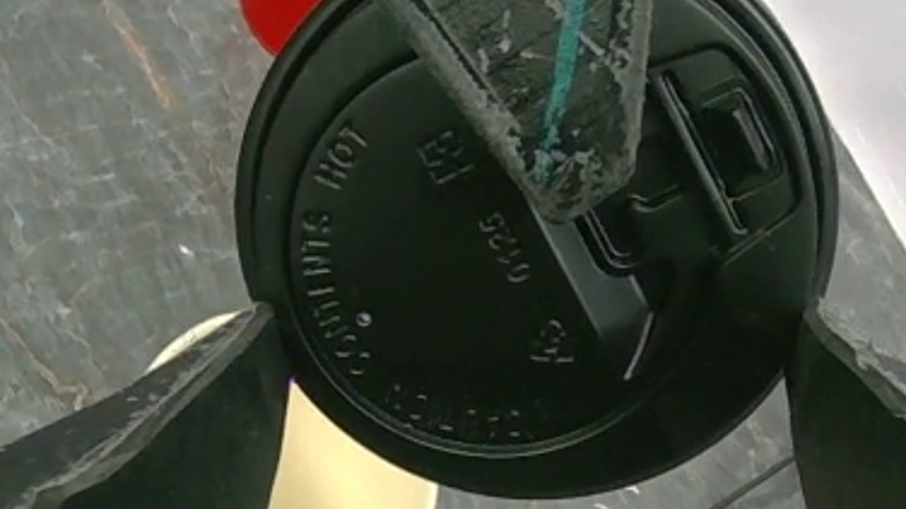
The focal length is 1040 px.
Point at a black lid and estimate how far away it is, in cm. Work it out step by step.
Position in the image: (533, 353)
Opposite edges: (243, 273), (835, 189)
Size in the image = sqrt((835 - 243)**2 + (273 - 189)**2) = 598 px
Real size ~ 8.1 cm
Distance from the camera = focal length * real size / size in the image = 1040 * 8.1 / 598 = 14.1 cm
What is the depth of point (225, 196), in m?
0.468
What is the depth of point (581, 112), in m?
0.123
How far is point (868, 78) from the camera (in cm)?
84.8
